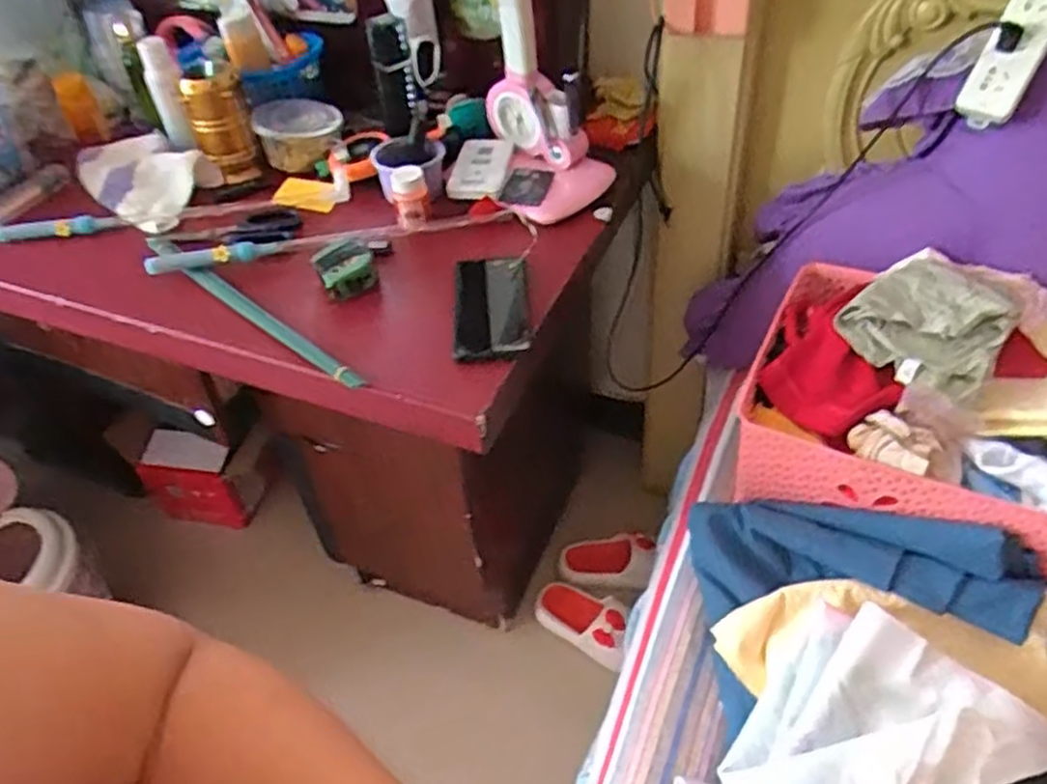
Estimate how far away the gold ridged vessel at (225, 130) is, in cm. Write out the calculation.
Opposite edges: (203, 63), (239, 184)
True size ≈ 16.4 cm
Apparent size = √((239 − 203)² + (184 − 63)²) = 126 px
Focal length ≈ 770 px
Depth = focal length × true size ÷ apparent size = 770 × 16.4 ÷ 126 = 100.2 cm
